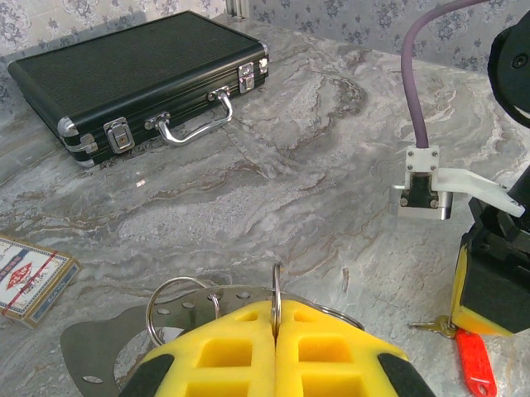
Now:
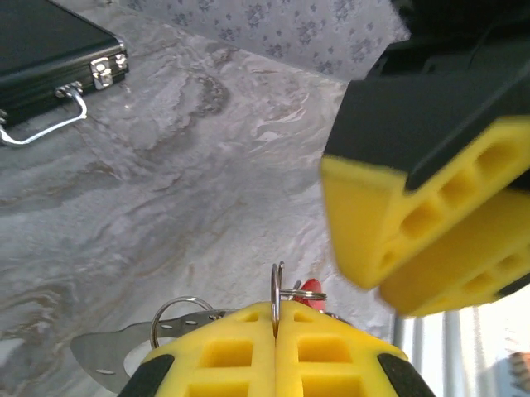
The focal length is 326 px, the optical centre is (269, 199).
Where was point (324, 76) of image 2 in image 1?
[471, 72]
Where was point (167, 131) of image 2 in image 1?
[307, 131]
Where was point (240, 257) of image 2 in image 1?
[398, 266]
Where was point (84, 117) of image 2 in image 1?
[229, 118]
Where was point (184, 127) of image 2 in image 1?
[323, 128]
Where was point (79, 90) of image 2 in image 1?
[228, 93]
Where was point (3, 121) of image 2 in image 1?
[168, 122]
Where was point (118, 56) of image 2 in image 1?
[261, 61]
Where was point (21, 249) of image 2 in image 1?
[183, 238]
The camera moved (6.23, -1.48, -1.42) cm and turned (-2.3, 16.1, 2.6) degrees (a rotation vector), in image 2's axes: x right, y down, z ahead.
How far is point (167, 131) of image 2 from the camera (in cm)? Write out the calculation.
In image 1: (307, 131)
Lens distortion: small
With the camera's turn undone = (307, 131) rotated by (2.3, -16.1, -2.6) degrees = (211, 117)
Parallax in x = 211 − 167 = 44 px
Pixels from centre = 211 − 269 = -58 px
Depth = (focal length × move right − pixels from centre × move ahead) ÷ parallax = (326 × 6.23 − (-58) × (-1.42)) ÷ 44 = (2030.98 − 82.36) ÷ 44 = 1948.62 ÷ 44 = 44.3 cm
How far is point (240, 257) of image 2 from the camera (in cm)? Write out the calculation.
In image 1: (398, 266)
Lens distortion: small
With the camera's turn undone = (398, 266) rotated by (2.3, -16.1, -2.6) degrees = (302, 245)
Parallax in x = 302 − 240 = 62 px
Pixels from centre = 302 − 269 = 33 px
Depth = (focal length × move right − pixels from centre × move ahead) ÷ parallax = (326 × 6.23 − 33 × (-1.42)) ÷ 62 = (2030.98 − (-46.86)) ÷ 62 = 2077.84 ÷ 62 = 33.5 cm
